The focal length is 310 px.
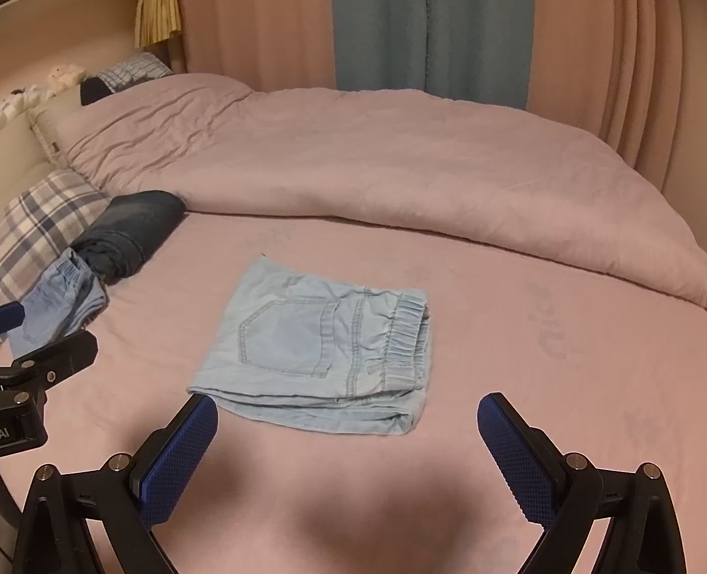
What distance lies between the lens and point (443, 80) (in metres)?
0.942

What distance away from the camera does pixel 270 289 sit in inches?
16.31

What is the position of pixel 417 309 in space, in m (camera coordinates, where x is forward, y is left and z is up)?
(0.377, -0.078, -0.028)

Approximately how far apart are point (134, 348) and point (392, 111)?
0.872m

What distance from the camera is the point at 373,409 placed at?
28.4 centimetres

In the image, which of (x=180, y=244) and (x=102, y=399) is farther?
(x=180, y=244)

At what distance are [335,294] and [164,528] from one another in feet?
1.124

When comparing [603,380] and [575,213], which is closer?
[603,380]

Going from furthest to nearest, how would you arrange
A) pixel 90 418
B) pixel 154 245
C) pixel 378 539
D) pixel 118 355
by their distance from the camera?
pixel 154 245 → pixel 118 355 → pixel 90 418 → pixel 378 539

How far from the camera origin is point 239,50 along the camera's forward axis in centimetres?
103.8

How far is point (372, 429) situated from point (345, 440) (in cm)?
2.8

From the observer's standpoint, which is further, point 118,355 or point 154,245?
point 154,245

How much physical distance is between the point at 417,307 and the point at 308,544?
28.9 centimetres

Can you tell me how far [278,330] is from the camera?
35.4 cm

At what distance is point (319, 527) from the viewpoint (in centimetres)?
20.8

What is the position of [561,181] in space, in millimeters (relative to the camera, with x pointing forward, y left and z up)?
(503, -416, 217)

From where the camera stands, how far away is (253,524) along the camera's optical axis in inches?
8.12

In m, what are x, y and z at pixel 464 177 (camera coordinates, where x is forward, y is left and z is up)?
(0.493, -0.191, 0.190)

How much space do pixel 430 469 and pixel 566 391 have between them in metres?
0.183

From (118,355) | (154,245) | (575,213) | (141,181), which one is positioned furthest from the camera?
(141,181)

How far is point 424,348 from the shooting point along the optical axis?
1.110 ft

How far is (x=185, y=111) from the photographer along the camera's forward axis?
32.85 inches

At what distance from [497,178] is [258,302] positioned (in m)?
0.449
